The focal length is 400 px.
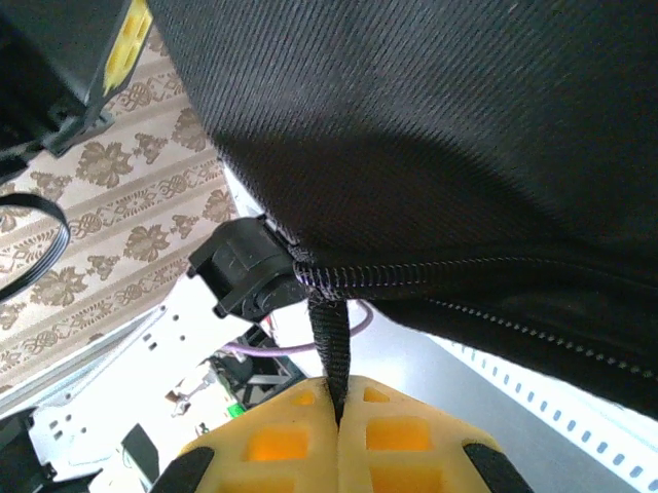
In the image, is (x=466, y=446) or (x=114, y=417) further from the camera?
(x=114, y=417)

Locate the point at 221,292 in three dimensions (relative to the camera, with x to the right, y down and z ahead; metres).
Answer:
(-0.093, 0.039, 0.340)

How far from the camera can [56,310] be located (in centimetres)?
59.1

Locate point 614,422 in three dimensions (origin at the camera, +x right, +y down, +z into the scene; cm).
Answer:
(19.1, 11.9, 26.8)

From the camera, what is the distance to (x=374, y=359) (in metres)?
0.552

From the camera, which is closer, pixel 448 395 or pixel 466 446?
pixel 466 446

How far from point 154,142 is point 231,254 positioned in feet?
1.078

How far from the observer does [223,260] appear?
0.343 m

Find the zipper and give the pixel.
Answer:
[411, 271]

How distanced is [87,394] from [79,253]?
0.314m

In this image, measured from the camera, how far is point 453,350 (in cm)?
38.4

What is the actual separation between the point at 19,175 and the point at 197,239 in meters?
0.577

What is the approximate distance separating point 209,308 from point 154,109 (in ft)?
1.179

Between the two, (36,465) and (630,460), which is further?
(36,465)

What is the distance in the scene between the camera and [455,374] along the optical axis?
40.5cm

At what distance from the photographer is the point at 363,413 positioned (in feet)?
0.237

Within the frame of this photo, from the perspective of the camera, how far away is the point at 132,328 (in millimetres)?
683

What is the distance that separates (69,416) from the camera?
0.331 m
